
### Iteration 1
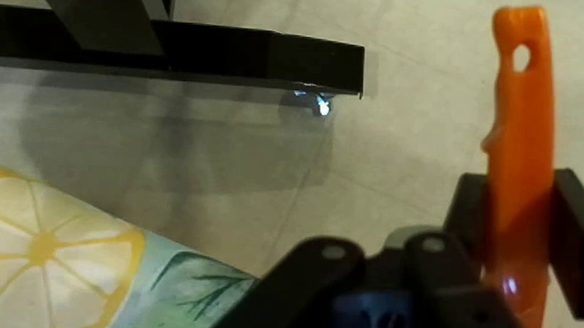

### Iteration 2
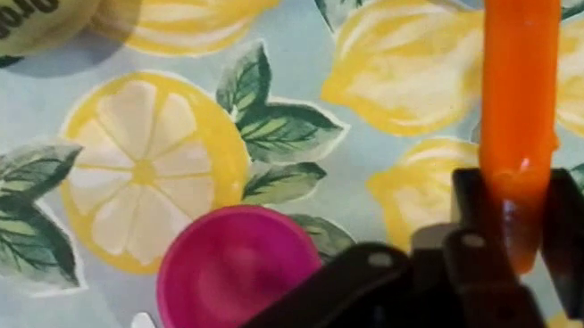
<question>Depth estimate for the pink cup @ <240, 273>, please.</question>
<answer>258 mm.</answer>
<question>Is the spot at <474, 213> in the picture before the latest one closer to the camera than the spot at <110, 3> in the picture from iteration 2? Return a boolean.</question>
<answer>True</answer>
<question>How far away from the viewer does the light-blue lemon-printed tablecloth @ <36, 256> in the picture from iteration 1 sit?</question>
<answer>236 mm.</answer>
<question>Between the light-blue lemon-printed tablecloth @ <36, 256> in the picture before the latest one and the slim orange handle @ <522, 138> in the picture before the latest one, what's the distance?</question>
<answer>167 mm.</answer>
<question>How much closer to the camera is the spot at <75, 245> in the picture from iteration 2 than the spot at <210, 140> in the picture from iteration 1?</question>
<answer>759 mm.</answer>
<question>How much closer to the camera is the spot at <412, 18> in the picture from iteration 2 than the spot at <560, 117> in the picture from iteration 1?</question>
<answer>747 mm.</answer>
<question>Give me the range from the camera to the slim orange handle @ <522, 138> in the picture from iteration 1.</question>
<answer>150 mm.</answer>
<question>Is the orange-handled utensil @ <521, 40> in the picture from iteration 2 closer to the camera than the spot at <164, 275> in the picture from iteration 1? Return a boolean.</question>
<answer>True</answer>
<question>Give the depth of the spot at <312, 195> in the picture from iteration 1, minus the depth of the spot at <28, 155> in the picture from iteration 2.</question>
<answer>744 mm.</answer>
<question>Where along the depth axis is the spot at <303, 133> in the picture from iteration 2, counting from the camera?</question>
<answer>291 mm.</answer>
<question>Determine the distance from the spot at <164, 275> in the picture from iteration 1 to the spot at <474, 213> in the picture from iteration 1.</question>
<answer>130 mm.</answer>
